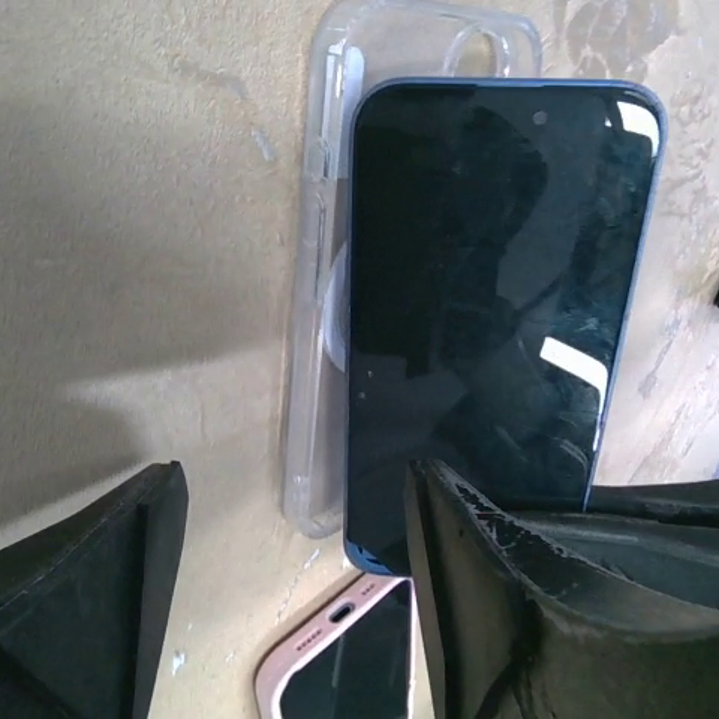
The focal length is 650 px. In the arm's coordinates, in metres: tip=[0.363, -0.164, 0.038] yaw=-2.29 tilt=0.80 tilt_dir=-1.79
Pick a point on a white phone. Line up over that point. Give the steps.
White phone: pixel (333, 674)
Where the gripper would land: (223, 421)
Error right in the image ≈ 0.034 m
Error up in the image ≈ -0.123 m
Image right, in the arm's axes = (cos(yaw), sin(yaw)) = (cos(-2.29), sin(-2.29)) = (-0.659, -0.752)
Image up, in the arm's axes = (-sin(yaw), cos(yaw)) = (0.752, -0.659)
Move = error right × image right + error up × image up = 0.034 × (-0.659, -0.752) + (-0.123) × (0.752, -0.659) = (-0.115, 0.055) m
Goal = tip + move = (0.363, -0.164) + (-0.115, 0.055) = (0.248, -0.109) m
Length of the move = √((-0.115)² + 0.055²) = 0.127 m
Lined up before the move (within 0.02 m)? 0.127 ≥ 0.02, so no
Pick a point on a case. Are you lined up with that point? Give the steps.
Case: pixel (381, 38)
Where the gripper would land: (223, 421)
Error right in the image ≈ 0.050 m
Error up in the image ≈ 0.089 m
Image right, in the arm's axes = (cos(yaw), sin(yaw)) = (cos(-2.29), sin(-2.29)) = (-0.659, -0.752)
Image up, in the arm's axes = (-sin(yaw), cos(yaw)) = (0.752, -0.659)
Move = error right × image right + error up × image up = 0.050 × (-0.659, -0.752) + 0.089 × (0.752, -0.659) = (0.034, -0.096) m
Goal = tip + move = (0.363, -0.164) + (0.034, -0.096) = (0.397, -0.260) m
Length of the move = √(0.034² + (-0.096)²) = 0.102 m
Lined up (within 0.02 m)? 0.102 ≥ 0.02, so no
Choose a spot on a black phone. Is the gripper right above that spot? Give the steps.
Black phone: pixel (505, 165)
Where the gripper would land: (223, 421)
Error right in the image ≈ 0.058 m
Error up in the image ≈ 0.063 m
Image right, in the arm's axes = (cos(yaw), sin(yaw)) = (cos(-2.29), sin(-2.29)) = (-0.659, -0.752)
Image up, in the arm's axes = (-sin(yaw), cos(yaw)) = (0.752, -0.659)
Move = error right × image right + error up × image up = 0.058 × (-0.659, -0.752) + 0.063 × (0.752, -0.659) = (0.009, -0.085) m
Goal = tip + move = (0.363, -0.164) + (0.009, -0.085) = (0.372, -0.249) m
Length of the move = √(0.009² + (-0.085)²) = 0.085 m
Lined up (within 0.02 m)? 0.085 ≥ 0.02, so no
